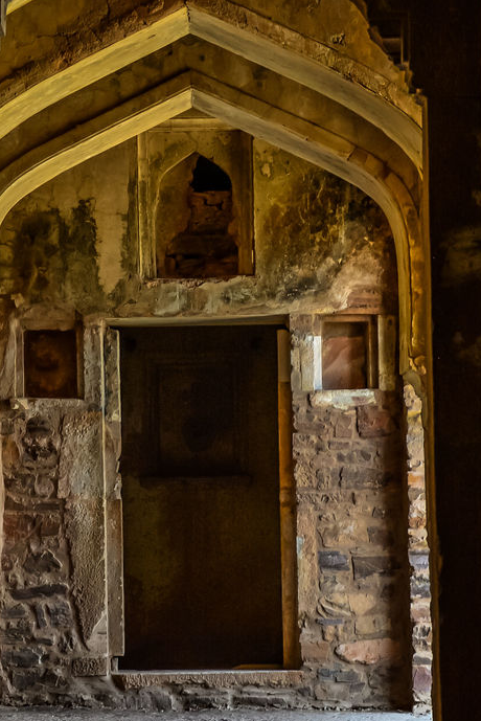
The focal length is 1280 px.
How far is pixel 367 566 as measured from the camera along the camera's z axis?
891cm

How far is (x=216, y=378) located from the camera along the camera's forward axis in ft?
37.4

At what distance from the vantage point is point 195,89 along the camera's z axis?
7.93 meters

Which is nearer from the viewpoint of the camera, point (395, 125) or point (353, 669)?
point (395, 125)

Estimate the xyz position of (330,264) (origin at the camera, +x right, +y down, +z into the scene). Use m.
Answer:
(0.63, -0.68, 9.06)

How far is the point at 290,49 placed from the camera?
6.85 m

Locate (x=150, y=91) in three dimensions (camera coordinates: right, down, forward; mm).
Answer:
(-558, -1653, 7901)

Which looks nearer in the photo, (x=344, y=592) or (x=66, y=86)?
(x=66, y=86)

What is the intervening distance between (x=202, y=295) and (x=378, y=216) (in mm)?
1351

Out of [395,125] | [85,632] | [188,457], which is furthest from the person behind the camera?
[188,457]

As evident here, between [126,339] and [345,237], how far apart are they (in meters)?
2.95

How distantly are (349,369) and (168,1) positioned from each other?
3238mm

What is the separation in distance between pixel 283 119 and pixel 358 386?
7.58 ft

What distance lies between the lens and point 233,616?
37.0 feet

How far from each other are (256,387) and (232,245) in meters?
1.37

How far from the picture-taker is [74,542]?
891 centimetres

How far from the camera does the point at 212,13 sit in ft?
22.8

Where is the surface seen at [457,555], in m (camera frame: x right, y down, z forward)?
(0.52, 0.47, 3.09)

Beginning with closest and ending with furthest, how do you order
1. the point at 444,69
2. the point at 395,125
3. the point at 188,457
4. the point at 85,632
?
the point at 444,69, the point at 395,125, the point at 85,632, the point at 188,457

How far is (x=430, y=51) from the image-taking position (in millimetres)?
3242

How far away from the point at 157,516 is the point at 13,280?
10.3 ft

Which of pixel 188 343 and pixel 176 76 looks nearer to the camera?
pixel 176 76

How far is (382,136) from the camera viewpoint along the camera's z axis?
7558mm
